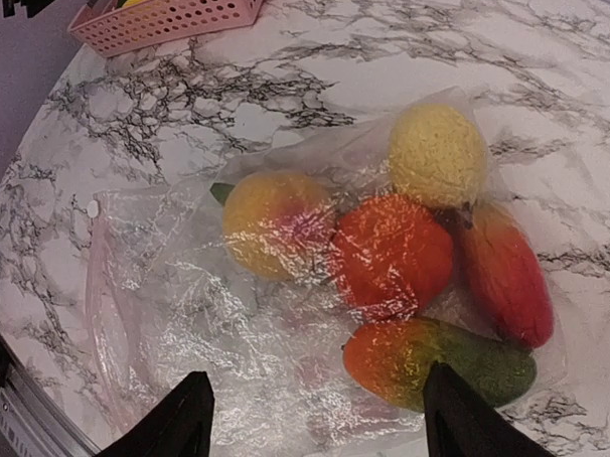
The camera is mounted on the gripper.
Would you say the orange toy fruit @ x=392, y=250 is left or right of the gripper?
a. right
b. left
a. right
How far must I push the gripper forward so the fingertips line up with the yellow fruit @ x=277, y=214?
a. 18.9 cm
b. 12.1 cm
b. 12.1 cm
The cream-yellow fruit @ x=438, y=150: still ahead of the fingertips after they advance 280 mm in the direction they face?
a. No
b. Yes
a. No
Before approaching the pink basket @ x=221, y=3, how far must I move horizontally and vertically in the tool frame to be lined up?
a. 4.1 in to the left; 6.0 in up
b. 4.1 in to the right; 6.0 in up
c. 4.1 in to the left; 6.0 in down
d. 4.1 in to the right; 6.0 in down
a. 4.1 in to the left; 6.0 in up
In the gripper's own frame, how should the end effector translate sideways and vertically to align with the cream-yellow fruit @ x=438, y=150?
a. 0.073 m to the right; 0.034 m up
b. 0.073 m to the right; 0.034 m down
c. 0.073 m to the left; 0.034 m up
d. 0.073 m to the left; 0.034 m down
a. 0.073 m to the right; 0.034 m up
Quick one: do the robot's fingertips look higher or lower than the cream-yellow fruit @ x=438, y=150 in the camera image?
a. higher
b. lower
b. lower
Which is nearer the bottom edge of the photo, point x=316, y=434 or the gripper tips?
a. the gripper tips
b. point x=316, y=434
b. point x=316, y=434
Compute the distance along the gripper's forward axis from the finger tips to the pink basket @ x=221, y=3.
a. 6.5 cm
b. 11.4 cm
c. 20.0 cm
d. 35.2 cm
d. 35.2 cm
